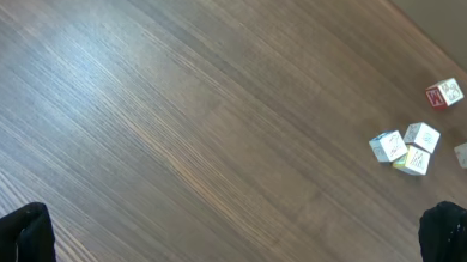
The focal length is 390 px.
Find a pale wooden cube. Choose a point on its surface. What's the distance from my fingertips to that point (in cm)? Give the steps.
Where the fingertips would meet: at (240, 223), depth ≈ 9.5 cm
Pale wooden cube: at (423, 136), depth ≈ 50.1 cm
Ahead = object depth − fingertip depth = 50.1 − 9.5 = 40.6 cm
Right of the fingertips ≈ 23.3 cm
Down from the fingertips ≈ 3.3 cm
Total distance = √(ahead² + right² + down²) = √(40.6² + 23.3² + 3.3²) = 46.9 cm
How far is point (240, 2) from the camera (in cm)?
52.3
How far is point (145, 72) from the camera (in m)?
0.476
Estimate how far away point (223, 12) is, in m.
0.515
